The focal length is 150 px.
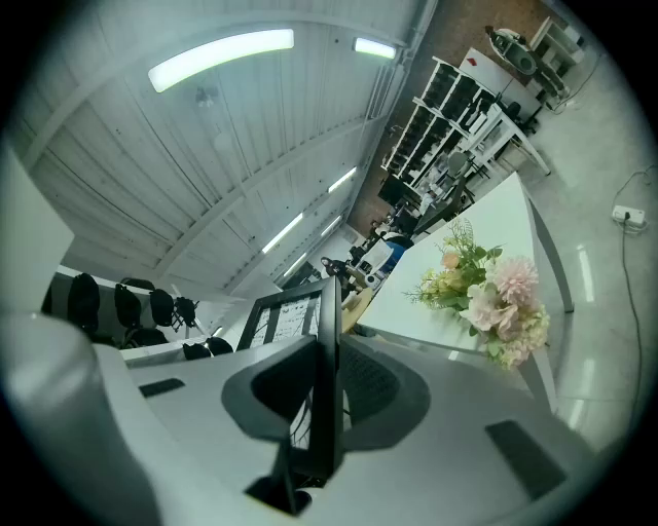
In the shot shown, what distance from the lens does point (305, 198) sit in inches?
151.18

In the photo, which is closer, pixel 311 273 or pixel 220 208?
pixel 220 208

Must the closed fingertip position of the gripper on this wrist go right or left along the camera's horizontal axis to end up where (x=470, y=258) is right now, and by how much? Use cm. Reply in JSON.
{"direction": "right", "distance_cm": 27.4}

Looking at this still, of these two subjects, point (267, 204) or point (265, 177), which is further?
point (267, 204)

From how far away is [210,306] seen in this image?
3.346m

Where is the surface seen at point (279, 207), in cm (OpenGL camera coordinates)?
(-105.7, 116.8, -315.4)

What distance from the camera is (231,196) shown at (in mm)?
1856

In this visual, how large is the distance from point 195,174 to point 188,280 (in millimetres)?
1953

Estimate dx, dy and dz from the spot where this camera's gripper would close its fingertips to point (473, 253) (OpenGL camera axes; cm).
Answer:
(27.8, 6.8, -12.2)

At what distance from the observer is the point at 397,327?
461mm

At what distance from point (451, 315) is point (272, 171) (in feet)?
8.449

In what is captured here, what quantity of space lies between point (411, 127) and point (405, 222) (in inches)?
90.92

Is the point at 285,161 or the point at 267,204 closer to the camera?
the point at 285,161

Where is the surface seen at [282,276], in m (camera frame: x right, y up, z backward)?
(-1.609, -0.544, -5.272)

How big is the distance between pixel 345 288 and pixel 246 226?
2.303 m

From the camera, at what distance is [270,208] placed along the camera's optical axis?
2.945 metres

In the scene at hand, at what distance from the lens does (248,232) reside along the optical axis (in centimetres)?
288.7

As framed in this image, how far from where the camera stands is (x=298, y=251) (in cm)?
534.8

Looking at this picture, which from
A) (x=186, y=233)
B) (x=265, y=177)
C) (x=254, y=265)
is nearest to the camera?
(x=186, y=233)

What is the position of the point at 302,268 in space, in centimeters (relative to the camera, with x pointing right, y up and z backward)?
(-92.3, -26.6, -553.6)

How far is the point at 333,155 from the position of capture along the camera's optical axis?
331.4 centimetres

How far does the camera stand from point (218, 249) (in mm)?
2447

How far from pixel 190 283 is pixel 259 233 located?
170.7 cm

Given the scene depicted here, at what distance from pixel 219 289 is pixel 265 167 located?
282.1 centimetres

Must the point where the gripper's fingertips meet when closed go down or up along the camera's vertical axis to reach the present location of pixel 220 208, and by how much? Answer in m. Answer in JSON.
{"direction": "up", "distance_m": 0.774}

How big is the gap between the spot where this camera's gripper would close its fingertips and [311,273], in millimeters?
5487

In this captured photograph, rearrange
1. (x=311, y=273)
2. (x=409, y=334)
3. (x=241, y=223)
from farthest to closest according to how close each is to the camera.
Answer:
(x=311, y=273), (x=241, y=223), (x=409, y=334)
